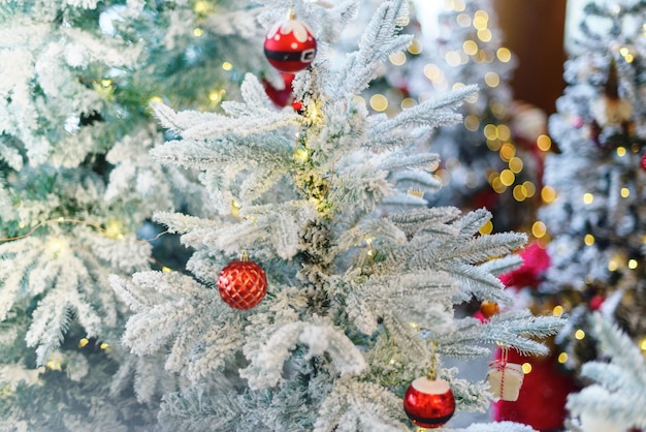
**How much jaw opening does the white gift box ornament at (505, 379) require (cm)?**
4.8 centimeters

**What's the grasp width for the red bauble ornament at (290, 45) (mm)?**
65 millimeters

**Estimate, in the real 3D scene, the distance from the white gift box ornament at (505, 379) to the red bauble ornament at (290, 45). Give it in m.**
0.535 meters

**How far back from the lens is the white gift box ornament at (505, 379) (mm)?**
1263 millimeters

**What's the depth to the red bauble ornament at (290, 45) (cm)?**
102.5 centimeters

